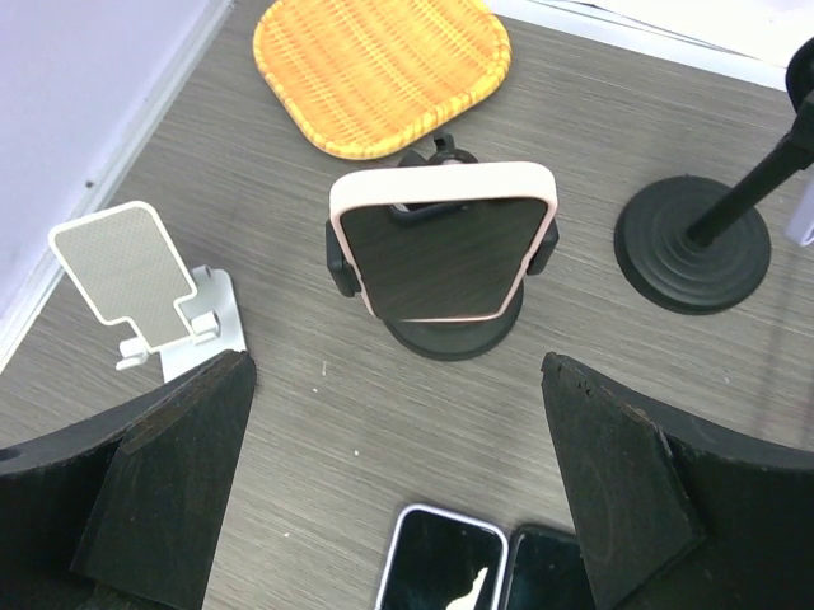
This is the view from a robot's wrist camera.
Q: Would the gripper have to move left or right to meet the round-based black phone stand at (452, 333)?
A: I'm going with right.
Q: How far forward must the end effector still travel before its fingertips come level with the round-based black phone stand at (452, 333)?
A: Approximately 0.136 meters.
